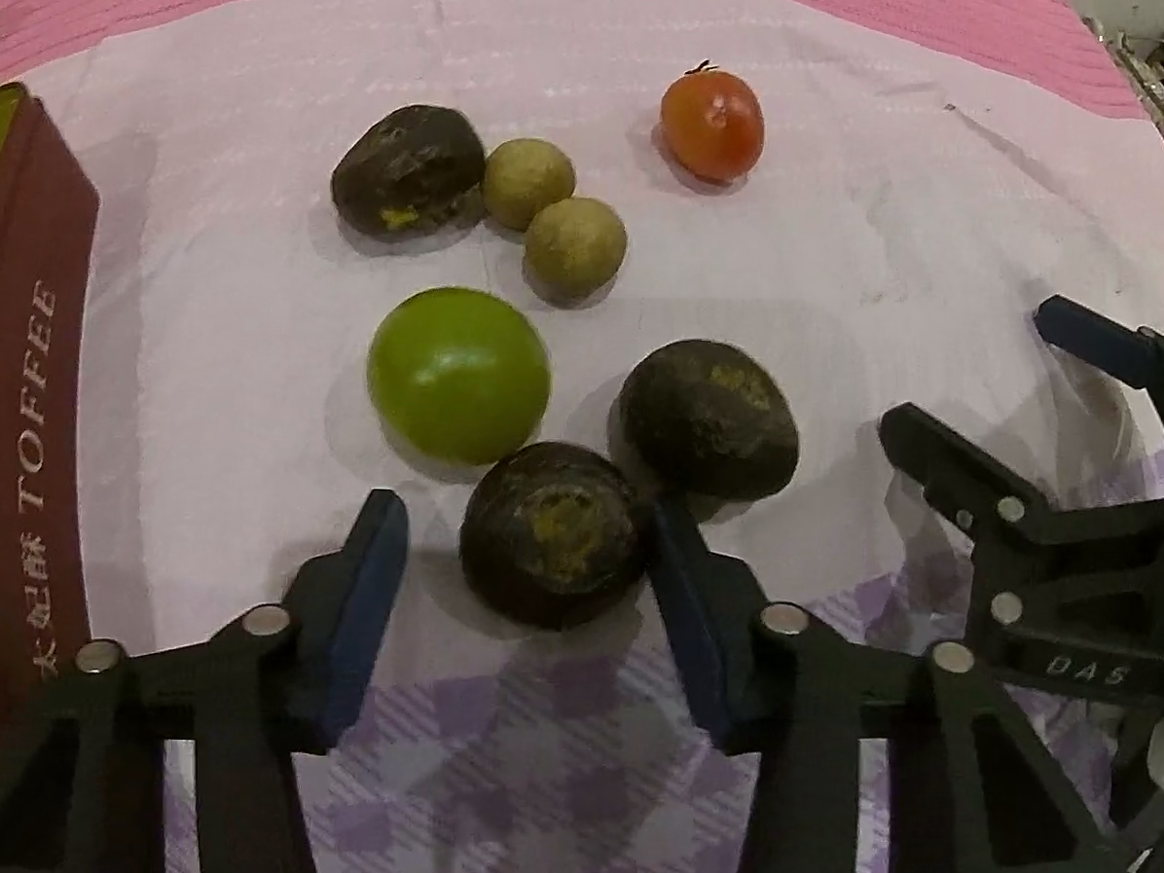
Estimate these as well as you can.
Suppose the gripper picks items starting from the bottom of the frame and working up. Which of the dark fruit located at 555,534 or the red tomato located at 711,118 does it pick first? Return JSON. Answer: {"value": "the dark fruit"}
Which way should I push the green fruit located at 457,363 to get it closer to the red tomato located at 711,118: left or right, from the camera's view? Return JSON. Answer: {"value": "right"}
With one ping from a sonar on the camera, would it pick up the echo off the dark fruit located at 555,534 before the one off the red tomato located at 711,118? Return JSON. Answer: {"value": "yes"}
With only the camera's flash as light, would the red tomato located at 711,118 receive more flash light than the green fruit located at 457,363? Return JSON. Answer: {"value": "no"}
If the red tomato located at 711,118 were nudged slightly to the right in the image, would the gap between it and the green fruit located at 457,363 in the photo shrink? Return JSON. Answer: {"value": "no"}
